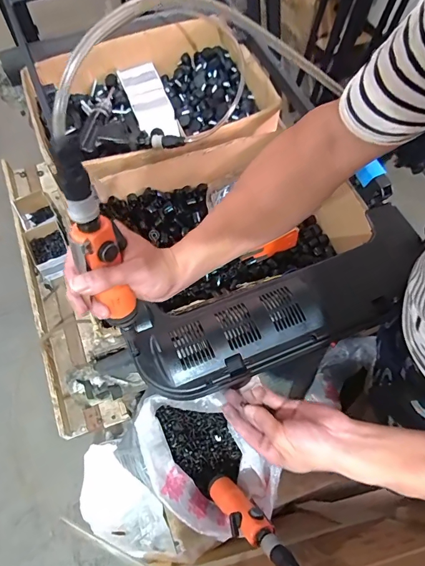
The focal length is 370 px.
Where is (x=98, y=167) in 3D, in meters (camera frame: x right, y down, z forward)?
(-0.226, -0.225, 0.746)

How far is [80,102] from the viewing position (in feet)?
2.838

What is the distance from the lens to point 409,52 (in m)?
0.328

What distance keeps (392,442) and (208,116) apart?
79.1 centimetres

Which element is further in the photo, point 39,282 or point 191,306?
point 39,282

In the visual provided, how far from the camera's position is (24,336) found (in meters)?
1.325

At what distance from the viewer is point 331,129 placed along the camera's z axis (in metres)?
0.419

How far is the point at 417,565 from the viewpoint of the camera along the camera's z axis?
404 mm

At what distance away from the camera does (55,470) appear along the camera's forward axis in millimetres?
1235

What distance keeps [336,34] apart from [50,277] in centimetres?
192.3

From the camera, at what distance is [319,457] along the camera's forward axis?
377mm

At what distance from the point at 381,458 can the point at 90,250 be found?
34.4 centimetres

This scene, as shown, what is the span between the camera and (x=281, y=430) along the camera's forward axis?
40.4cm

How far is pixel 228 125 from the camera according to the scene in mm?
795

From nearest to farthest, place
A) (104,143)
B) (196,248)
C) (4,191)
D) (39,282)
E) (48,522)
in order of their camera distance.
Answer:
1. (196,248)
2. (104,143)
3. (39,282)
4. (48,522)
5. (4,191)

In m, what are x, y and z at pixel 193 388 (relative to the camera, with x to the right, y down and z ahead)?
(-0.025, 0.141, 0.483)

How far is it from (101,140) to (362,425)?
2.273 ft

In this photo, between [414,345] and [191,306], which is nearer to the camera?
[414,345]

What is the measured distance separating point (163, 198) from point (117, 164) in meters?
0.111

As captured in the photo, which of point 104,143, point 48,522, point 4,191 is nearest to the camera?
point 104,143

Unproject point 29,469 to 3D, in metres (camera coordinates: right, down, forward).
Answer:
(-0.642, 0.656, 1.228)

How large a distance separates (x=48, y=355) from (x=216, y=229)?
2.036ft
